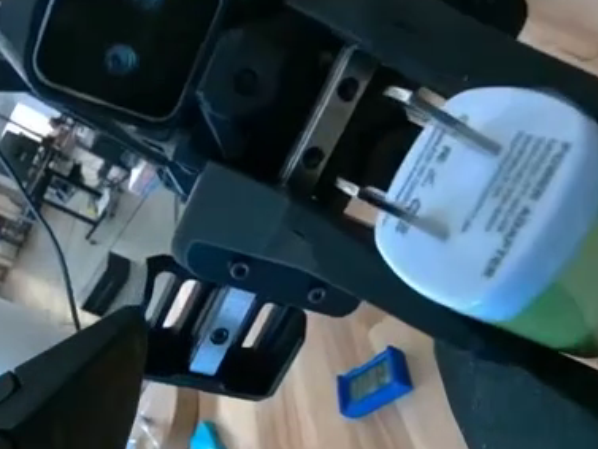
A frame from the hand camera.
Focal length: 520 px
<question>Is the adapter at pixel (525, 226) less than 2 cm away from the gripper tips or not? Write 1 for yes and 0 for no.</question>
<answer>0</answer>
